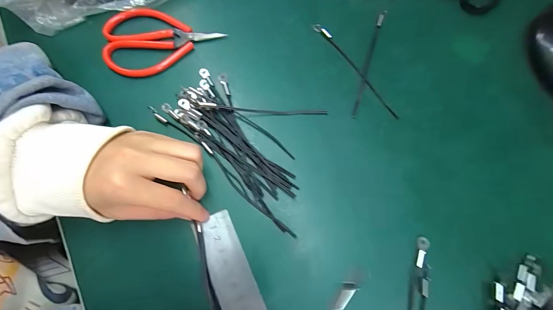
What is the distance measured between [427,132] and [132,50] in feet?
0.966

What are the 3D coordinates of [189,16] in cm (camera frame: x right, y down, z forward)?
(-8.9, -14.2, 28.9)

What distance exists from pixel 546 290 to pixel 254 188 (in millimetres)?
246

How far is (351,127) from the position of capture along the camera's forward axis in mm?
264

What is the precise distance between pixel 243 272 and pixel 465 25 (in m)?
0.323

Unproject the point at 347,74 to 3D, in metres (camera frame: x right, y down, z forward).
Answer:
(0.069, -0.079, 0.278)

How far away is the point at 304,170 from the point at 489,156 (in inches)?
6.55

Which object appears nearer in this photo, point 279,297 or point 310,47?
point 279,297

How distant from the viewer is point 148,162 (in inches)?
7.71

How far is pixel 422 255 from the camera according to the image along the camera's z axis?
230 mm

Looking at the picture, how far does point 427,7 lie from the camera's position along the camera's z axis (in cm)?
29.2

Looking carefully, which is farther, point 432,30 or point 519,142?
point 432,30

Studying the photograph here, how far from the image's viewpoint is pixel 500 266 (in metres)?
0.229

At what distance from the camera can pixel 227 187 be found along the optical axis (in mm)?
251

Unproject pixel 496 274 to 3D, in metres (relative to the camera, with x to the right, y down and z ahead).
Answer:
(0.176, 0.096, 0.227)

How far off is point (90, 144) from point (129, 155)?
0.052 metres

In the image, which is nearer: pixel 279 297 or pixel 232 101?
pixel 279 297

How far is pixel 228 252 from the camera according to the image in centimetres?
23.6

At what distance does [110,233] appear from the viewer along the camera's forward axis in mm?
237

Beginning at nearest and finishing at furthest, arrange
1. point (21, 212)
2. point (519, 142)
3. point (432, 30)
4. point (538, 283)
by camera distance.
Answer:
point (21, 212)
point (538, 283)
point (519, 142)
point (432, 30)

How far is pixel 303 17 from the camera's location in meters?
0.298

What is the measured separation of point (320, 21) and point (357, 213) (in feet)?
0.647

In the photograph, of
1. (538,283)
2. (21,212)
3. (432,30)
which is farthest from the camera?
(432,30)
